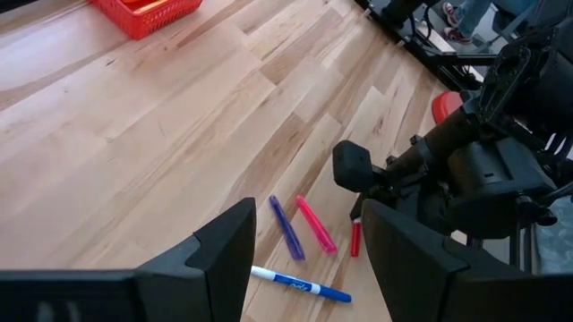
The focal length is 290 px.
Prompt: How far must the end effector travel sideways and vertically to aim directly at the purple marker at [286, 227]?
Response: left by 13 mm, down by 144 mm

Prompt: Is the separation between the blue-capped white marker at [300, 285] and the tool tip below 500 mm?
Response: yes

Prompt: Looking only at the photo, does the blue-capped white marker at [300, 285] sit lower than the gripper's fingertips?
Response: yes

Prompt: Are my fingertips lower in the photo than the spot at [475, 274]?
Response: no

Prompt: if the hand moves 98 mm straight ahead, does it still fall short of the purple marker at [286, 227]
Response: yes

